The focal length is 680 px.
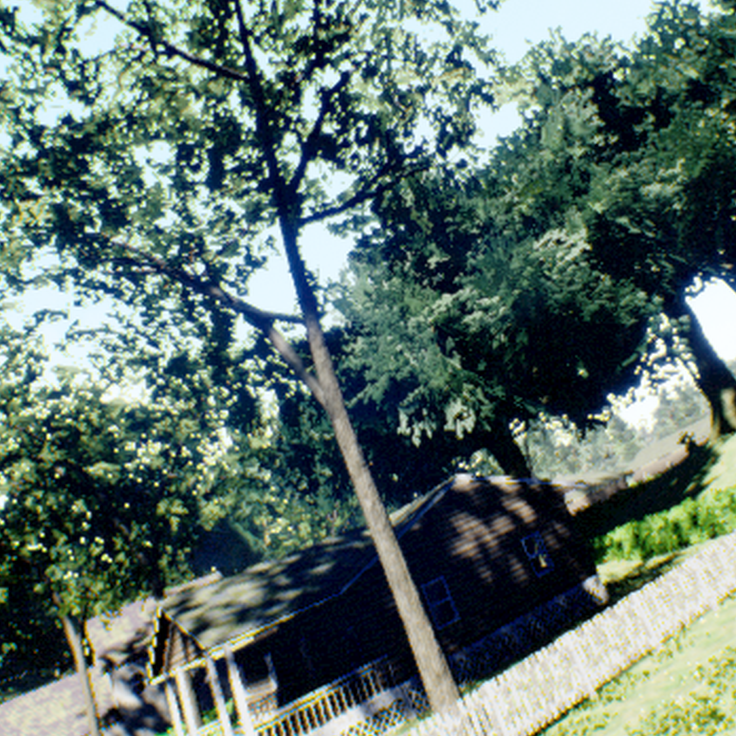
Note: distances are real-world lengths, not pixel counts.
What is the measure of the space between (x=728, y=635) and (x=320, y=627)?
17100 millimetres

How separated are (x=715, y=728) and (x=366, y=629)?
15.6 metres

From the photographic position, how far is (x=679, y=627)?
1776 centimetres

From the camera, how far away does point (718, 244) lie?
42.9 metres

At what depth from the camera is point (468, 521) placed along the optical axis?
1089 inches

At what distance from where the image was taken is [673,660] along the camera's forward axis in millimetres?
15850

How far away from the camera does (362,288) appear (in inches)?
1732

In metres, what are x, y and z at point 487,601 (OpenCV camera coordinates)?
(4.63, 8.57, 26.55)

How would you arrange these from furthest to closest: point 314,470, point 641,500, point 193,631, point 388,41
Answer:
point 641,500, point 314,470, point 193,631, point 388,41

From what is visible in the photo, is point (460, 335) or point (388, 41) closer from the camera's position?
point (388, 41)

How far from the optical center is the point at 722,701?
11.9 m

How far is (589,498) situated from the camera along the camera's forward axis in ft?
247

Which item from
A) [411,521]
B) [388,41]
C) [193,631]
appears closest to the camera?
[388,41]

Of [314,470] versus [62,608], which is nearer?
[62,608]

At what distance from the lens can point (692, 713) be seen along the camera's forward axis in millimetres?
12065

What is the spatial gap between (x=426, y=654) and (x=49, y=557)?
34.9 meters

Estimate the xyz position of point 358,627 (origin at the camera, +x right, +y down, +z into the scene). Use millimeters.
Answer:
(-185, 9086, 25942)

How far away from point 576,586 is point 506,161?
30245 mm

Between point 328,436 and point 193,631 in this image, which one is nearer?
point 193,631

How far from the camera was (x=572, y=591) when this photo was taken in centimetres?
2807

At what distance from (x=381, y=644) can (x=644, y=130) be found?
40012 mm

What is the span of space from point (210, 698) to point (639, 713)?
46.0 meters

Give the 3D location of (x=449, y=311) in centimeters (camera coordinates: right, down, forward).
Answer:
(476, -337, 3813)
